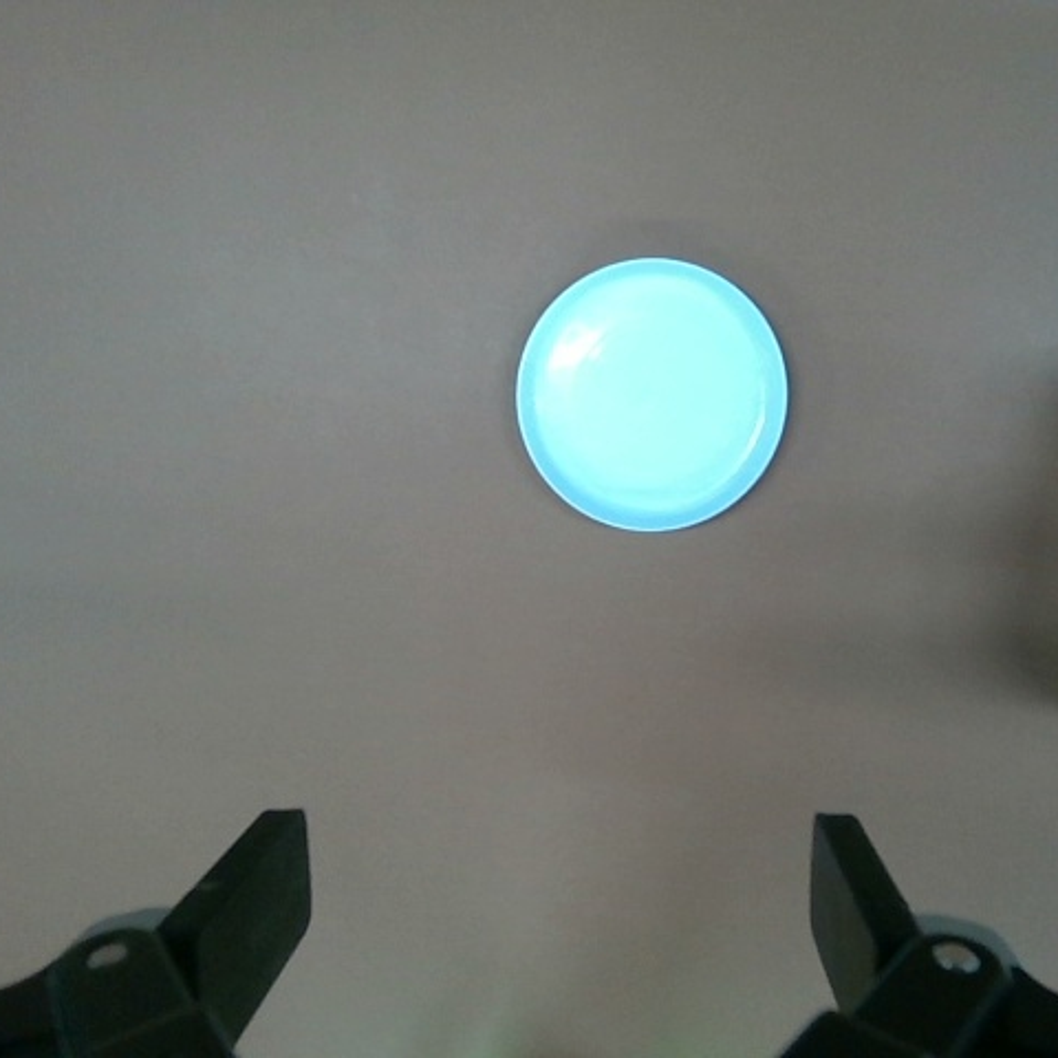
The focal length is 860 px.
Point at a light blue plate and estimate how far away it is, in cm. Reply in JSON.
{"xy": [653, 375], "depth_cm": 60.0}
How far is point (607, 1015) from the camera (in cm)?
68.5
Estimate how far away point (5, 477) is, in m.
0.654
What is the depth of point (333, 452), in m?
0.631
